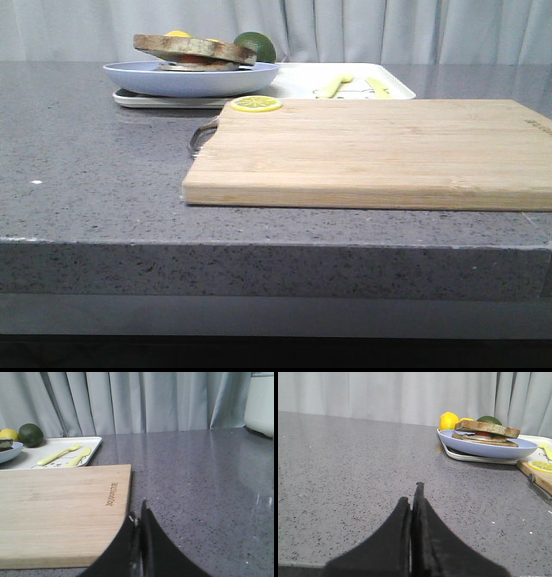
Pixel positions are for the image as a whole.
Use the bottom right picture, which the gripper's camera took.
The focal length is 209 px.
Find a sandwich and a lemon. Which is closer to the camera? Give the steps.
Sandwich: pixel (486, 431), depth ≈ 48.3 cm
Lemon: pixel (449, 420), depth ≈ 62.6 cm
Comparison: 48.3 < 62.6
Closer: sandwich
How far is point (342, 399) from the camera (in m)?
0.743
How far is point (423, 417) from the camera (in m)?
0.777
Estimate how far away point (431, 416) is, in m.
0.777
